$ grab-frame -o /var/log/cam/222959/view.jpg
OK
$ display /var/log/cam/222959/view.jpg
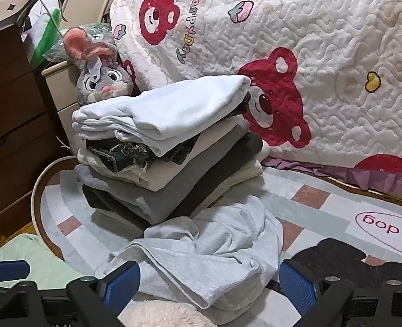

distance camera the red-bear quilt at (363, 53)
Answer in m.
About 0.434 m

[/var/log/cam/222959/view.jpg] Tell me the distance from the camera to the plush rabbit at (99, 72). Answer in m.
About 0.857 m

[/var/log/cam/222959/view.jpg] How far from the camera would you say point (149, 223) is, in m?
About 0.500 m

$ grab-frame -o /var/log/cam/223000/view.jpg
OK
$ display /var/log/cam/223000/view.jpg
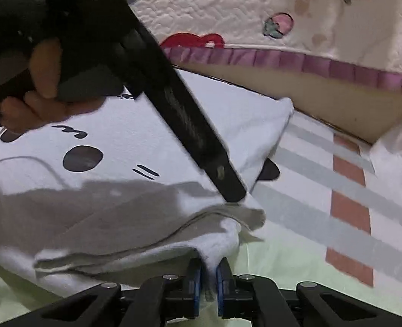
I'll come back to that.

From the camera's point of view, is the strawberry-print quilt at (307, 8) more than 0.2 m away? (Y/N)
Y

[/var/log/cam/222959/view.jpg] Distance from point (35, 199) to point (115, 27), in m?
About 0.710 m

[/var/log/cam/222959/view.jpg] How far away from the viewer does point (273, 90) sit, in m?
About 0.630 m

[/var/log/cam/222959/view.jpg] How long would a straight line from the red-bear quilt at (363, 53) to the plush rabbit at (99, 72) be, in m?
About 0.767 m

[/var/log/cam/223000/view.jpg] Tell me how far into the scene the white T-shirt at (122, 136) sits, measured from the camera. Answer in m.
About 0.356 m

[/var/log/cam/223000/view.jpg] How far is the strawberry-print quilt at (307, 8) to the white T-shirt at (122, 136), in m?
About 0.515 m

